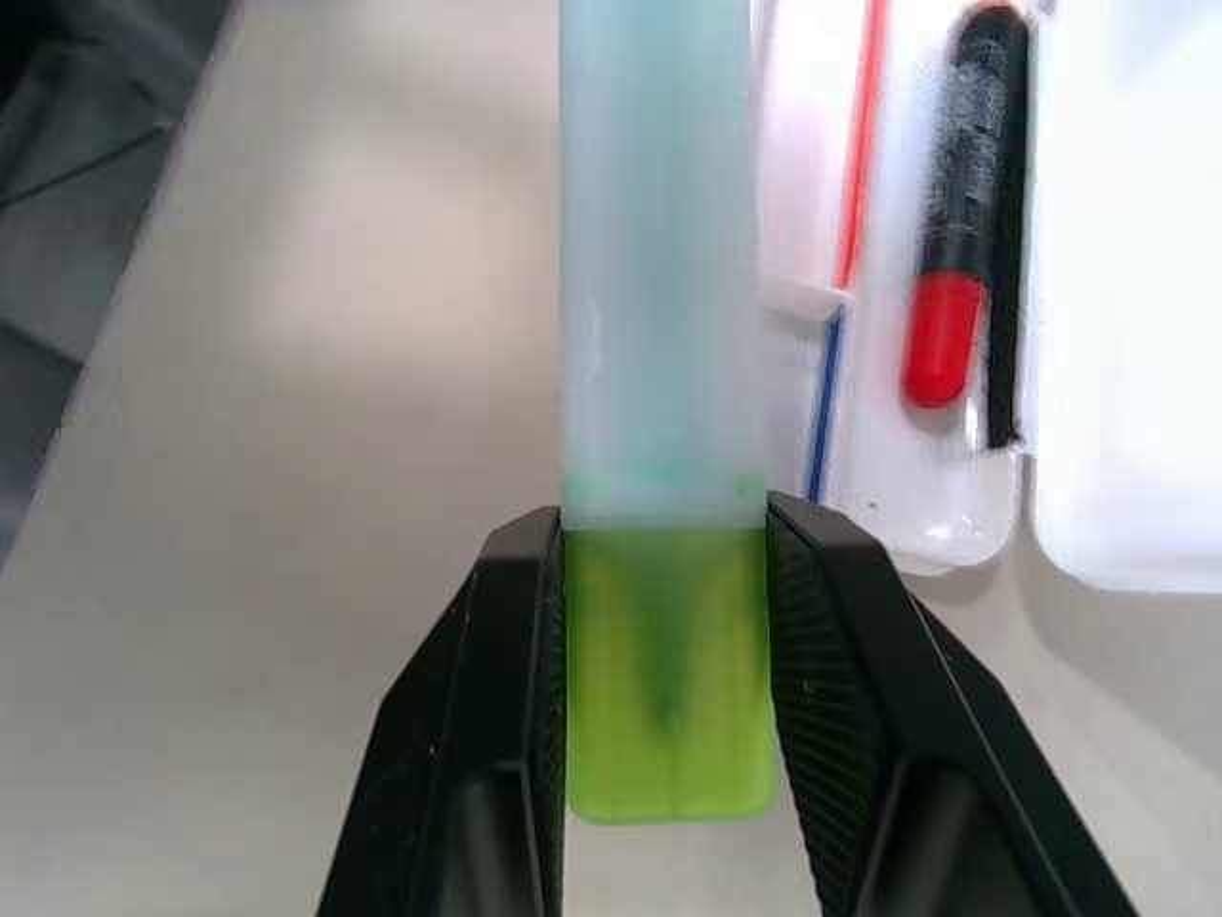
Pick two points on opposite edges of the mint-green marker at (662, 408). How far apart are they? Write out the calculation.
Real size ≈ 2.2 cm
Edges: (563, 411), (754, 407)
Size in the image = sqrt((754 - 563)^2 + (411 - 407)^2) = 191 px
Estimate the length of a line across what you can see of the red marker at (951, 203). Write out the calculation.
Real size ≈ 1.8 cm
Edges: (926, 199), (995, 210)
Size in the image = sqrt((995 - 926)^2 + (210 - 199)^2) = 70 px
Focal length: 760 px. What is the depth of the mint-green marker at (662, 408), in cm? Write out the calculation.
Distance from the camera = focal length * real size / size in the image = 760 * 2.2 / 191 = 8.8 cm
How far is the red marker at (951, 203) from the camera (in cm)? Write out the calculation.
Distance from the camera = focal length * real size / size in the image = 760 * 1.8 / 70 = 19.5 cm
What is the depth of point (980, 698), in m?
0.062
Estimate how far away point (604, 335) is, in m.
0.088
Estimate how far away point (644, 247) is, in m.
0.089
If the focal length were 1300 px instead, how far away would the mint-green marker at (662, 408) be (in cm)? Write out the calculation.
Distance from the camera = focal length * real size / size in the image = 1300 * 2.2 / 191 = 15.0 cm
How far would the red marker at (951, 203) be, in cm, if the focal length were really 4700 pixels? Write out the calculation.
Distance from the camera = focal length * real size / size in the image = 4700 * 1.8 / 70 = 120.9 cm
